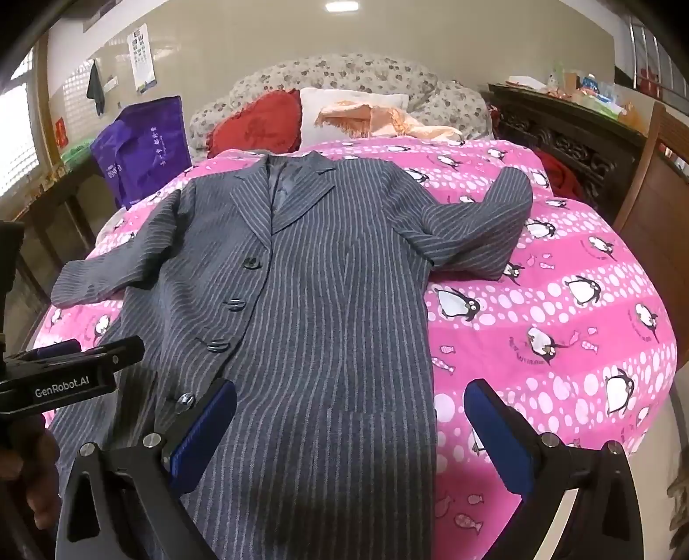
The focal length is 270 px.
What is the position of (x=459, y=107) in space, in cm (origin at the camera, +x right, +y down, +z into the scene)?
(46.1, -71.2, 87.4)

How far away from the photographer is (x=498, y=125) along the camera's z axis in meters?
1.01

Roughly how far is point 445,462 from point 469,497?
0.04 metres

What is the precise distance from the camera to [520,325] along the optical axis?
0.24 meters

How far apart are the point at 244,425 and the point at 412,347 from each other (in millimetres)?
149

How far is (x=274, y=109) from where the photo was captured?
2.815 feet

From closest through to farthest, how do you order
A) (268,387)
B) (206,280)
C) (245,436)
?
(245,436) < (268,387) < (206,280)

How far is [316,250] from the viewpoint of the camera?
0.34 m

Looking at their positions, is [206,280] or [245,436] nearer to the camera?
[245,436]

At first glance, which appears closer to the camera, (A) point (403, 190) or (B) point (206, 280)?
(B) point (206, 280)

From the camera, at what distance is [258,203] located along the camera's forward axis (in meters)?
0.41

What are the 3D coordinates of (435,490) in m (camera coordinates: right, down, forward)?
(0.065, 0.146, 0.141)

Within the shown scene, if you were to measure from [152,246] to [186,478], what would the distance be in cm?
35.7

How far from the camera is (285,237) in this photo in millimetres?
361

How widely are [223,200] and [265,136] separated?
589 millimetres

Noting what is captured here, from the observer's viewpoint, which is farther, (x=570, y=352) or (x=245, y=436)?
(x=570, y=352)

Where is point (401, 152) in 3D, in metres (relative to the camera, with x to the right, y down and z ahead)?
(0.118, -0.268, 0.514)

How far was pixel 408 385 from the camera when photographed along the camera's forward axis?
196 millimetres

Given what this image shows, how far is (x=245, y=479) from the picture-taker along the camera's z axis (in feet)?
0.43

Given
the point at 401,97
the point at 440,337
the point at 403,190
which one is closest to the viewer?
the point at 440,337

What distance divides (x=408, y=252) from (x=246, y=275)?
0.19 meters

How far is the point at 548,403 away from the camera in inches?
6.96

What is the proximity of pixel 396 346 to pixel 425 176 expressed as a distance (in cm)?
33.5
